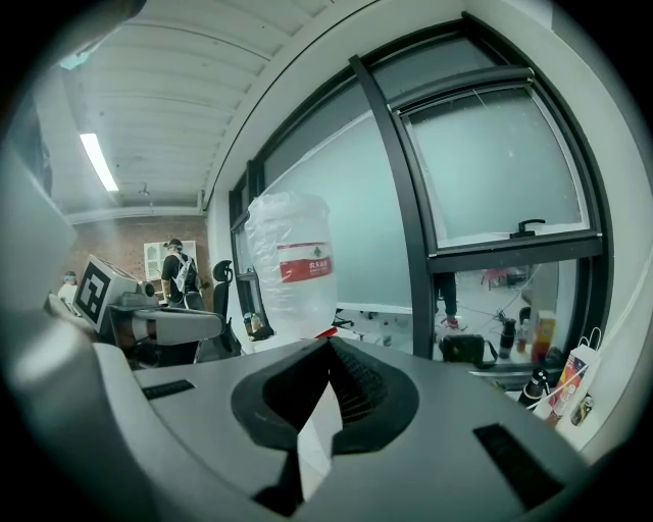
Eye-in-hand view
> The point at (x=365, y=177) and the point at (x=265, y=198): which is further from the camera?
Farther: the point at (x=365, y=177)
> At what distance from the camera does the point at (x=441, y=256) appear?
It's 58.2 cm away.
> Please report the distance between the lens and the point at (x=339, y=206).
It's about 94.7 cm away.
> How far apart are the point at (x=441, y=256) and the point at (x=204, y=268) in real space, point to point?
Just about 361.6 cm.
